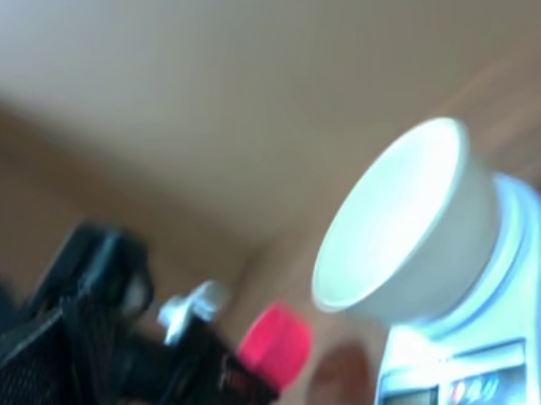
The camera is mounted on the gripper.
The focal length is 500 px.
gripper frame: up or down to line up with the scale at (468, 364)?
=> down
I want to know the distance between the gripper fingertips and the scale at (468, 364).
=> ~10.3 in
